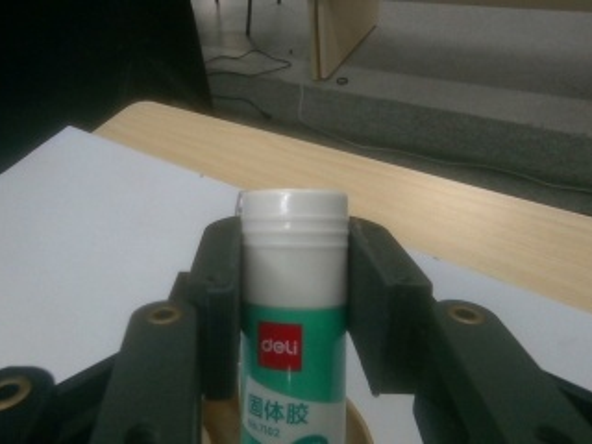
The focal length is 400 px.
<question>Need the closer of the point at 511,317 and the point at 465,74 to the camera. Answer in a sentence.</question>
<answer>Measured from the camera, the closer of the point at 511,317 and the point at 465,74 is the point at 511,317.</answer>
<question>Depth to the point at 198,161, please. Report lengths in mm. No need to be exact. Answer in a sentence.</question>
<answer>The point at 198,161 sits 393 mm from the camera.</answer>
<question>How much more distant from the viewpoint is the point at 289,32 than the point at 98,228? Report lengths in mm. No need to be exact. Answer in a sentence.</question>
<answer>Along the optical axis, the point at 289,32 is offset behind the point at 98,228 by 1662 mm.</answer>
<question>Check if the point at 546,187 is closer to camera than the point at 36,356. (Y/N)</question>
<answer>N</answer>
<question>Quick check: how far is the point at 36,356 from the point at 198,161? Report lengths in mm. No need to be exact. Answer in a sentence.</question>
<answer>The Euclidean distance from the point at 36,356 to the point at 198,161 measures 221 mm.</answer>
